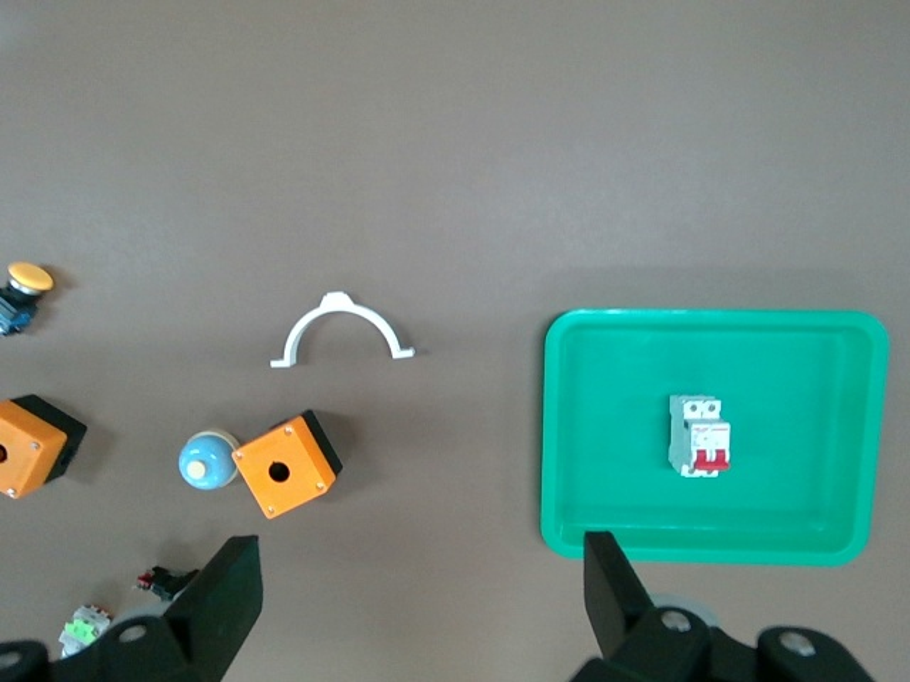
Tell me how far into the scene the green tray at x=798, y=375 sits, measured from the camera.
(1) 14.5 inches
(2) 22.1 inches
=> (2)
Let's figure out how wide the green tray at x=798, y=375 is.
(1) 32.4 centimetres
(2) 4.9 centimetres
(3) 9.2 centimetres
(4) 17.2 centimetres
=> (1)
